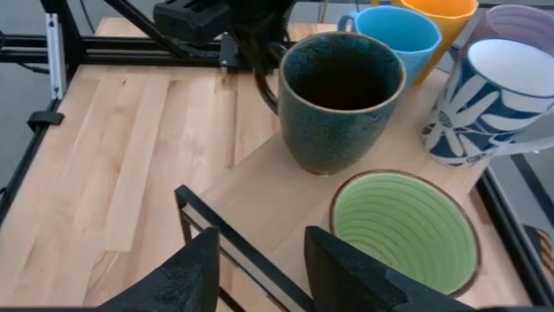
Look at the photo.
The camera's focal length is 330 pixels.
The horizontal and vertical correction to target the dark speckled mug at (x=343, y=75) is 93 mm right and 43 mm up.
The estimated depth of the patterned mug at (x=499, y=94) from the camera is 269 mm.
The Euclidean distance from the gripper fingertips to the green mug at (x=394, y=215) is 158 mm.
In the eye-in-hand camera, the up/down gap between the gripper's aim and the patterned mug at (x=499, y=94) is 30 mm up.
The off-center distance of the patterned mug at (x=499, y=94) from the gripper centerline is 211 mm right.
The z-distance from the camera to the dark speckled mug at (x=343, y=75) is 310 mm.
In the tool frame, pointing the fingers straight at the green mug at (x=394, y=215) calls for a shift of 103 mm right and 46 mm down.
